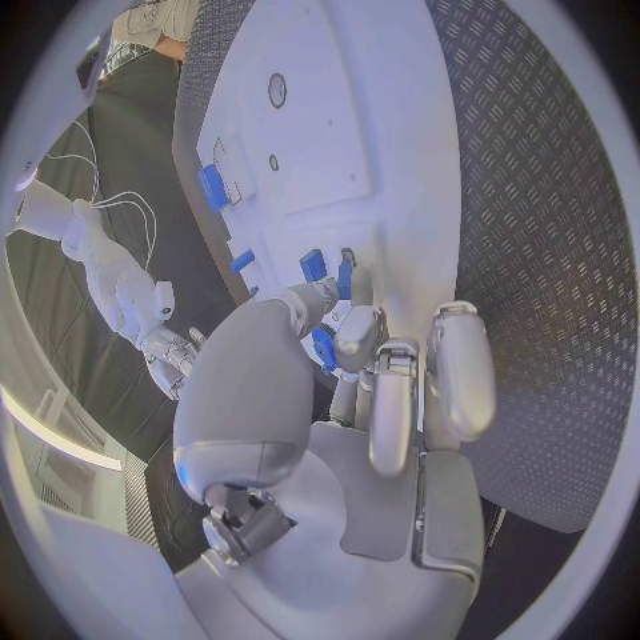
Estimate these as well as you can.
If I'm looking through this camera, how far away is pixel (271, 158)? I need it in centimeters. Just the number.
13.6
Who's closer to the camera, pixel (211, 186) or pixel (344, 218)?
pixel (344, 218)
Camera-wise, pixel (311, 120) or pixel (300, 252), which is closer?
pixel (311, 120)
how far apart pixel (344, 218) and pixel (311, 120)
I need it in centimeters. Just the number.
6.2
